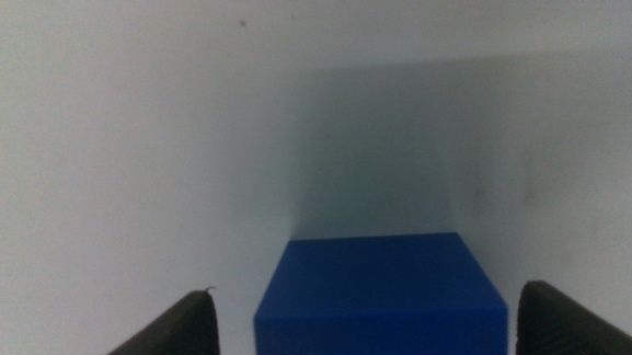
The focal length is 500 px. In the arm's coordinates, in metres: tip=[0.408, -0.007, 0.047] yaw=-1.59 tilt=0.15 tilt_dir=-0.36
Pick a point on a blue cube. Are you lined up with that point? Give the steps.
Blue cube: pixel (380, 316)
Spot straight below the gripper: (366, 326)
Error right in the image ≈ 0.003 m
Error up in the image ≈ 0.009 m
Image right, in the arm's axes = (cos(yaw), sin(yaw)) = (cos(-1.59), sin(-1.59)) = (-0.019, -1.000)
Image up, in the arm's axes = (-sin(yaw), cos(yaw)) = (1.000, -0.019)
Move = error right × image right + error up × image up = 0.003 × (-0.019, -1.000) + 0.009 × (1.000, -0.019) = (0.009, -0.003) m
Goal = tip + move = (0.408, -0.007) + (0.009, -0.003) = (0.417, -0.010) m
Length of the move = √(0.009² + (-0.003)²) = 0.009 m
Lined up (within 0.02 m)? 0.009 < 0.02, so yes
